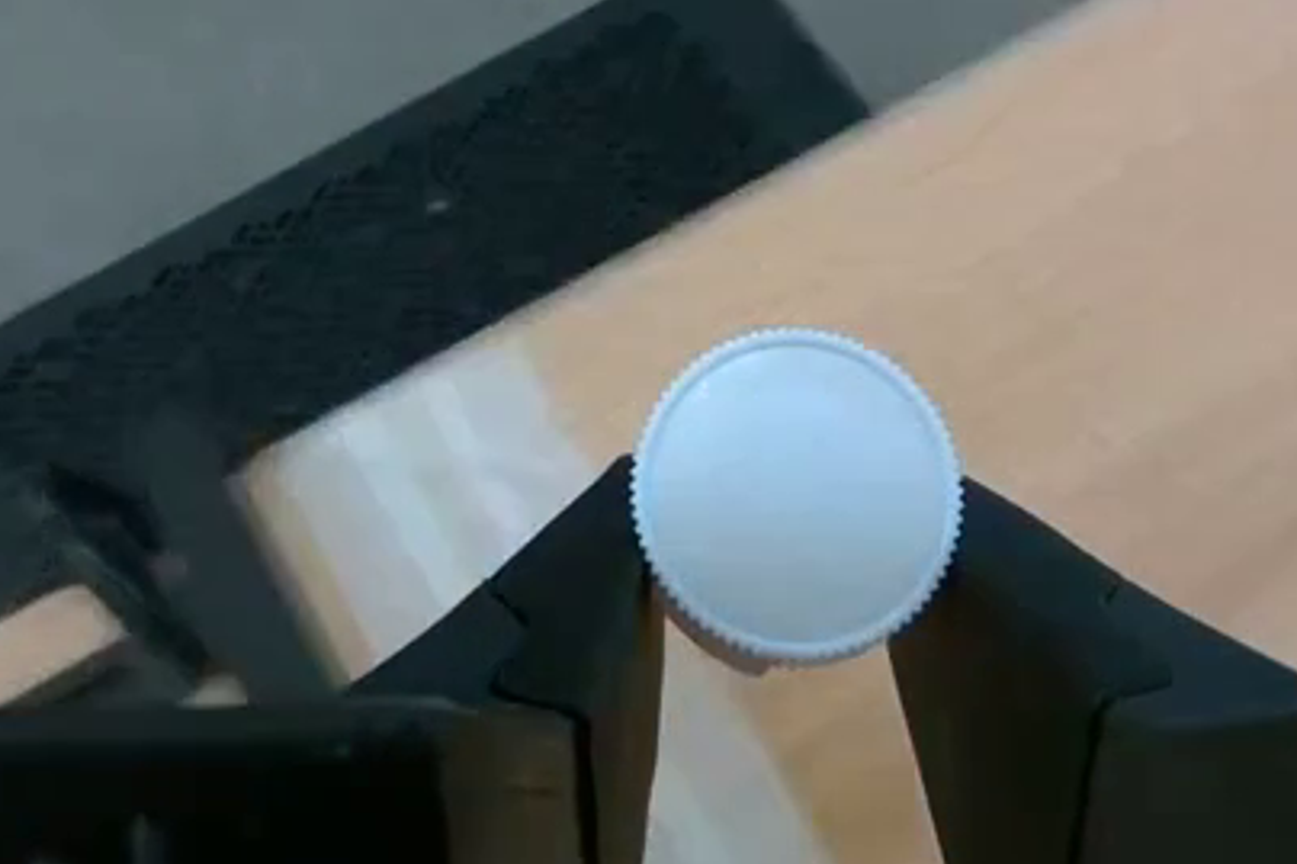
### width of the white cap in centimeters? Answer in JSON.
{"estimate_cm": 2.6}

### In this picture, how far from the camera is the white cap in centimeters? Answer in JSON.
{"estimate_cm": 8.4}

